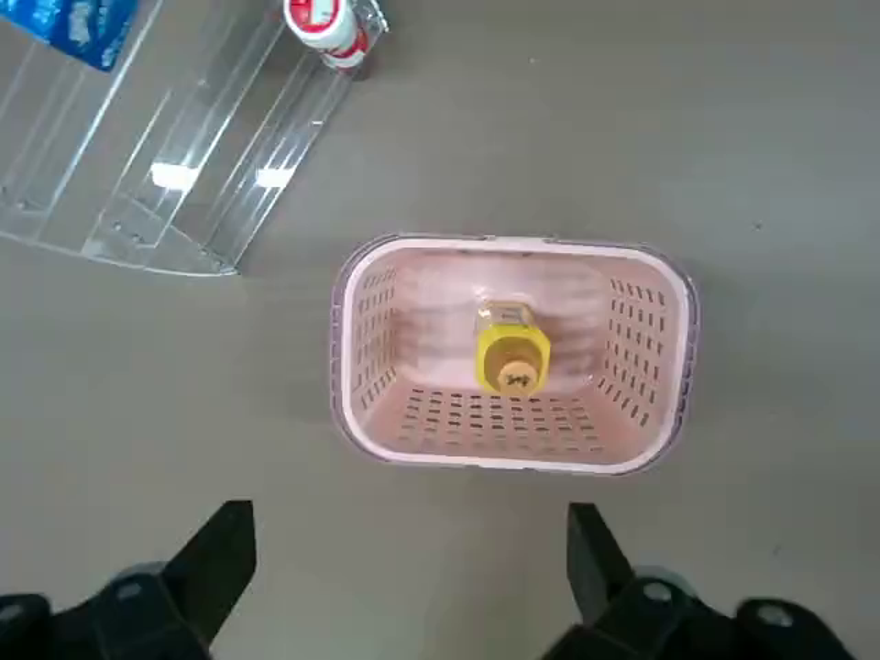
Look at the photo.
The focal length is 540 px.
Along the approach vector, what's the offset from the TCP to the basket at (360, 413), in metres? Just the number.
0.312
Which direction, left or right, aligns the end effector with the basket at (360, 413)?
left
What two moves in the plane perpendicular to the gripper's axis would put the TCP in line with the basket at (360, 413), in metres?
0.069 left, then 0.056 down
